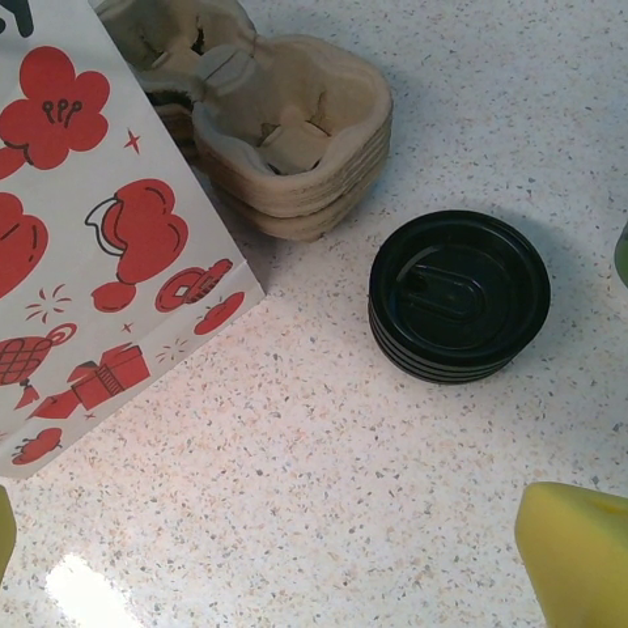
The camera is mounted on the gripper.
Input: If the image were mirrored left to right before planning, on which side, right or left, would the glossy round black lid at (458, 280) appear?
Output: left
Input: Is the claim 'the bag at (37, 258) is not on the left side of the photo' correct?
Output: no
Input: If the camera pans left, does the glossy round black lid leave the frame earlier or later than whatever is at the centre right now?
Output: earlier
Input: Pushing the bag at (37, 258) leftward: does that bring it nearer the image centre?
Output: no
